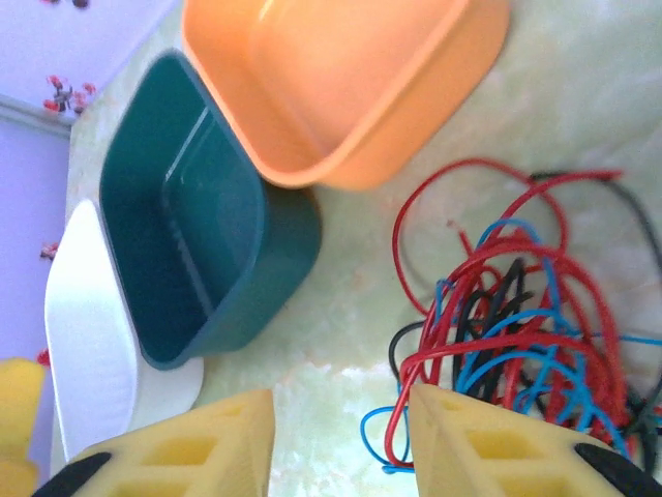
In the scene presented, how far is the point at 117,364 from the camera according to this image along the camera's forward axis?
1.409ft

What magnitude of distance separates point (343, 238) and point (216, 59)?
181 mm

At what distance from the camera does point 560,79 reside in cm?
19.4

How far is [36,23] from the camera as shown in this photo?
533 millimetres

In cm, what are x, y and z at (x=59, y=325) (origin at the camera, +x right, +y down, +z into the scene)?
(-29.6, 8.2, 43.0)

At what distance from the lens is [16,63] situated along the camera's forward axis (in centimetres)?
59.3

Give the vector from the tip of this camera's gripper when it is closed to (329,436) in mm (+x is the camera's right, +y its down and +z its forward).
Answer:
(-5, 82, 161)

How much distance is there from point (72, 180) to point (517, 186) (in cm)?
67.7

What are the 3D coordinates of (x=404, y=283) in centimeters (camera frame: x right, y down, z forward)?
(4.1, 2.0, 23.3)

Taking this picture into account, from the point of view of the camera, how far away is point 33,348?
0.626 meters

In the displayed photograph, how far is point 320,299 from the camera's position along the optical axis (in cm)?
27.4

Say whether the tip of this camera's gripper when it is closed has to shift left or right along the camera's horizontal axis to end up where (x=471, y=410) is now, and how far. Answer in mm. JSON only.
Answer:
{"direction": "right", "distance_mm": 25}

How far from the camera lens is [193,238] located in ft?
1.240

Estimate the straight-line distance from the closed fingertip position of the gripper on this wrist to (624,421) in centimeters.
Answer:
13.3

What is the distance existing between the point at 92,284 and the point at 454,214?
428 millimetres

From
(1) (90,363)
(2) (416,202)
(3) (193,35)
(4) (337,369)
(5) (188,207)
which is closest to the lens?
(2) (416,202)

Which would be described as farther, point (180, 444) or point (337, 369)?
point (337, 369)

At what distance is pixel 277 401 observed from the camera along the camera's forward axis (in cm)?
28.7

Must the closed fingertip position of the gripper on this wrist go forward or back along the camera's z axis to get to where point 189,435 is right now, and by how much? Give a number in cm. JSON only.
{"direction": "back", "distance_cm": 2.1}

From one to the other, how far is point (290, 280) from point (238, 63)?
0.198 meters

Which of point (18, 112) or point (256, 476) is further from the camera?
point (18, 112)

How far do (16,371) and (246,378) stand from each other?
0.519 ft

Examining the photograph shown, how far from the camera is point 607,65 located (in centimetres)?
18.2

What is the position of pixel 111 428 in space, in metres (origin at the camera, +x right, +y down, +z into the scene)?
(-0.212, 0.170, 0.380)

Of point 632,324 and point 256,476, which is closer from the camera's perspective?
point 256,476

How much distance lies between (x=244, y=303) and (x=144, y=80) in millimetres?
236

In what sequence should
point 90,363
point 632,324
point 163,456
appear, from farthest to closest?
point 90,363
point 632,324
point 163,456
